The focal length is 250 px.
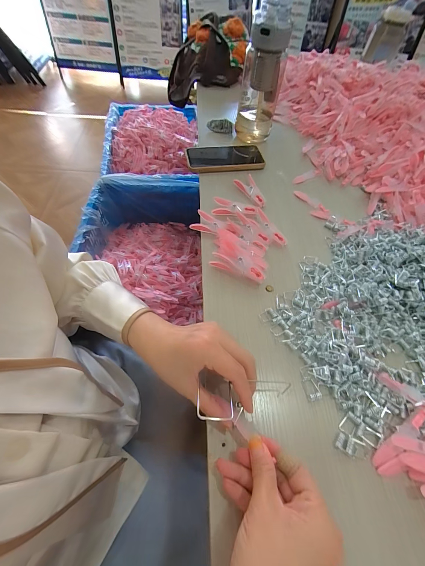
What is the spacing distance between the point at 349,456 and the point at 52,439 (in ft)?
0.895

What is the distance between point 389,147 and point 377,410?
0.529 meters

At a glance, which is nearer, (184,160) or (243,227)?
(243,227)

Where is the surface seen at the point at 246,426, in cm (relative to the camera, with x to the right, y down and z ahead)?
(3.3, 14.0, 23.9)

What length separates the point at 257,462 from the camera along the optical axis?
0.687ft

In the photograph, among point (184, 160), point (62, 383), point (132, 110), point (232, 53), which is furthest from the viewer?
point (132, 110)

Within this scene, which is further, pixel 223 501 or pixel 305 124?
pixel 305 124

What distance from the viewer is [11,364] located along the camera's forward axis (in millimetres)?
180

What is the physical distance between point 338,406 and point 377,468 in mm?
60

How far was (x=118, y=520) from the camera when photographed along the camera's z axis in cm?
34.3

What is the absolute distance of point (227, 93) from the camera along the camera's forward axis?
709mm

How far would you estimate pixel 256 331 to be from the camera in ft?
1.023

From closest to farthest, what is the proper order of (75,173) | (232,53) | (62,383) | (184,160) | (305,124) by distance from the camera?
(62,383), (305,124), (232,53), (184,160), (75,173)

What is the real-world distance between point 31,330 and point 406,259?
46.2 centimetres

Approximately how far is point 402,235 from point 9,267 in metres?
0.504

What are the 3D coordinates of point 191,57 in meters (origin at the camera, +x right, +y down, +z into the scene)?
(-0.063, -0.680, 0.742)

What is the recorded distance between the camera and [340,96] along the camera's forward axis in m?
0.606

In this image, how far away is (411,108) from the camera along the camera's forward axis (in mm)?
567

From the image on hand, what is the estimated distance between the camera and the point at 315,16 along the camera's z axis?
185.7 cm

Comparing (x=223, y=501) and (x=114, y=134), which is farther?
(x=114, y=134)

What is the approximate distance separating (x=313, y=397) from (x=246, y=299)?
0.455 ft

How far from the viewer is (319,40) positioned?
1840mm

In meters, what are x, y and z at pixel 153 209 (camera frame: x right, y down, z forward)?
(-0.256, -0.320, 1.071)
